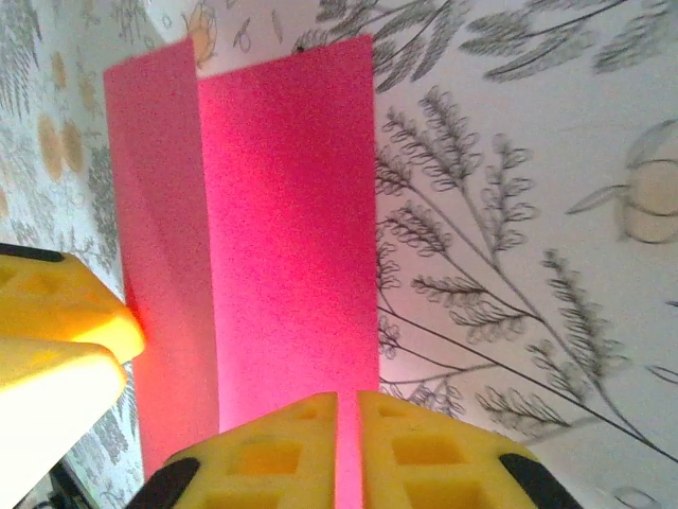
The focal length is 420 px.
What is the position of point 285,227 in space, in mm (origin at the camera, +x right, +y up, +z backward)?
(-17, 8, -121)

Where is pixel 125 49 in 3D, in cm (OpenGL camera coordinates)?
(-8.9, 8.4, -16.8)

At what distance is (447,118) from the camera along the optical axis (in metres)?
0.085

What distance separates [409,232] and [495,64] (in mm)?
39

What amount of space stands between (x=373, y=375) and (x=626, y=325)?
6.3 centimetres

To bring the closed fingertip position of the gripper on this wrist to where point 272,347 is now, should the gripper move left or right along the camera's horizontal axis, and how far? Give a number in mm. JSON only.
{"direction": "left", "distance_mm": 24}

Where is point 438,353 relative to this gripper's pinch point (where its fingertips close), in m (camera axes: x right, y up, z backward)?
(0.022, 0.012, -0.006)

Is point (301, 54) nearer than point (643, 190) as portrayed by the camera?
No

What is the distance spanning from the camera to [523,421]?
0.289ft

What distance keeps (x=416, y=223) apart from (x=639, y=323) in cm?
4.6

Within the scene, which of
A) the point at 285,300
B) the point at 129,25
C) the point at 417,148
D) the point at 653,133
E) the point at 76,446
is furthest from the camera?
the point at 76,446

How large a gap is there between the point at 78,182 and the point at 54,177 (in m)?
0.044

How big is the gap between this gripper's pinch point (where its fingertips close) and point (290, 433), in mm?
25

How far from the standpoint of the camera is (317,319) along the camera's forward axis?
0.121m

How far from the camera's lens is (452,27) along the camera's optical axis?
0.081 metres

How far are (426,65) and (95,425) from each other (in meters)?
0.365

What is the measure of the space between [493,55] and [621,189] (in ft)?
0.109

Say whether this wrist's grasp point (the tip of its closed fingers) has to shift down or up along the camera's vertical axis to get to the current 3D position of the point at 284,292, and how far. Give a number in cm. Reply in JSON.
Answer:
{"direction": "up", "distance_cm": 2.4}

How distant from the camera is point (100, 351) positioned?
102 mm

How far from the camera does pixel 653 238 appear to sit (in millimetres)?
67

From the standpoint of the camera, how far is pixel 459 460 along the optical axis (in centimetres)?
6.7

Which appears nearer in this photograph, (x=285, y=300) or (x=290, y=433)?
(x=290, y=433)

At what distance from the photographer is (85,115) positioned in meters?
0.210

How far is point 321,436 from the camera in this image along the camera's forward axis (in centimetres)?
7.0

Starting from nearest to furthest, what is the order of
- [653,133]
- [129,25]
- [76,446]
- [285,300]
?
[653,133]
[285,300]
[129,25]
[76,446]

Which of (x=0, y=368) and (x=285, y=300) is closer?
(x=0, y=368)

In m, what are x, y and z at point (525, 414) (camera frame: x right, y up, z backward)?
(0.039, -0.034, -0.087)
